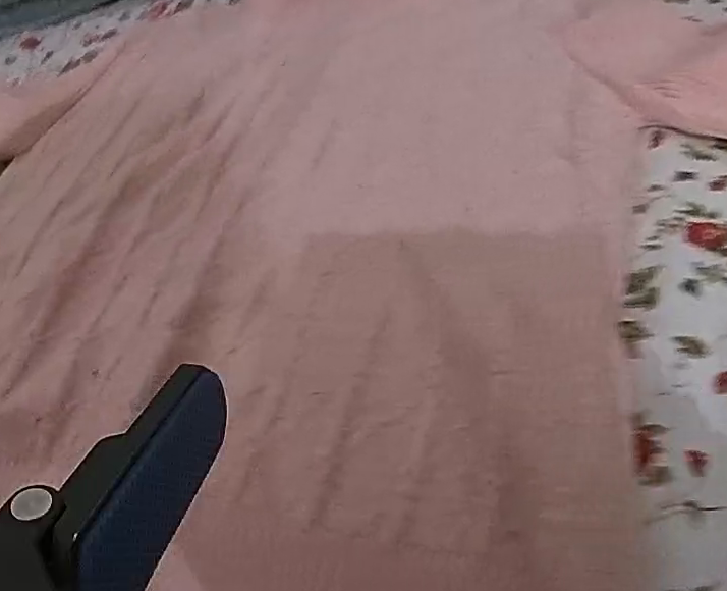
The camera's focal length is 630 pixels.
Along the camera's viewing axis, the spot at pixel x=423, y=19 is 0.36 m out.
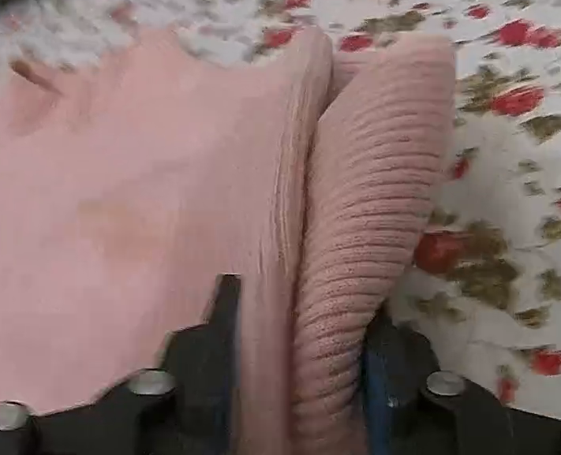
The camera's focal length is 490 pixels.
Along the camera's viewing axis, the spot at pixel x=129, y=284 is 0.16 m out.
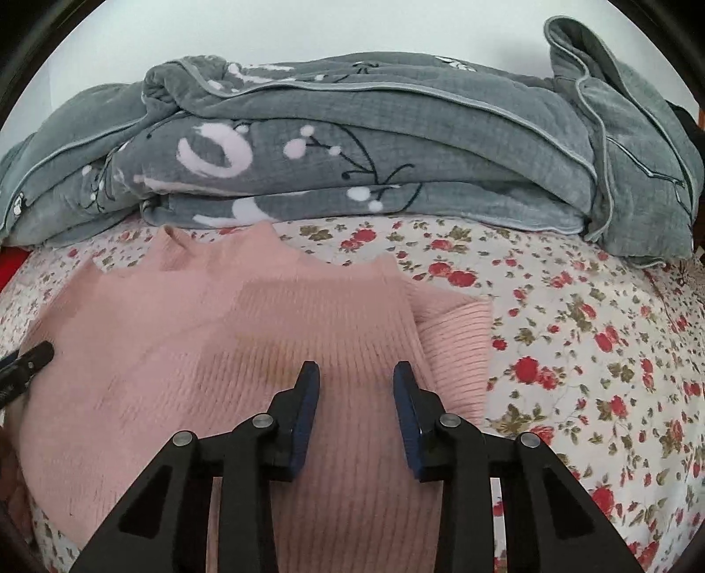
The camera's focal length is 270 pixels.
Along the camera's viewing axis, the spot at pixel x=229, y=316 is 0.15 m out.
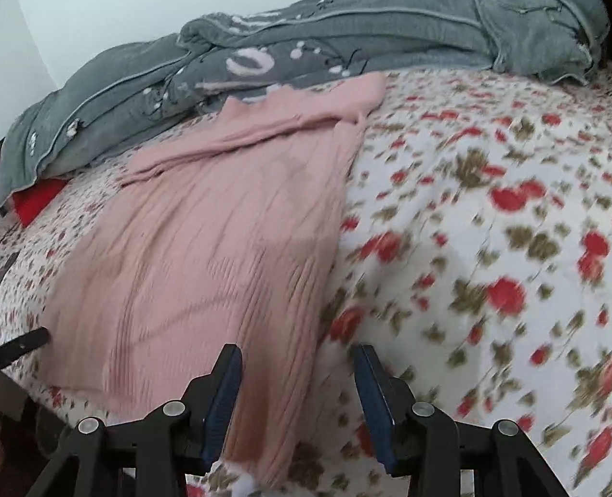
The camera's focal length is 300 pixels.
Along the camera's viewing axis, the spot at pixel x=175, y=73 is 0.53 m out.
